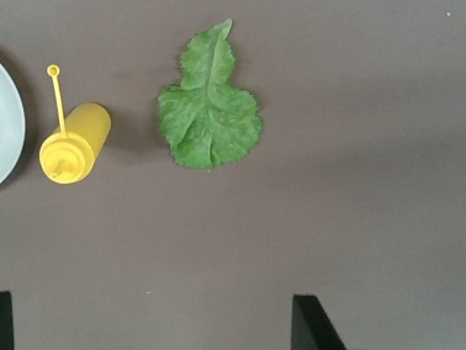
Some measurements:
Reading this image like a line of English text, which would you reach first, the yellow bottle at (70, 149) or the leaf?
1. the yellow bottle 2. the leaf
1

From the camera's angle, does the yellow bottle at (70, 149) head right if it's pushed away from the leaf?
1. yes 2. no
2

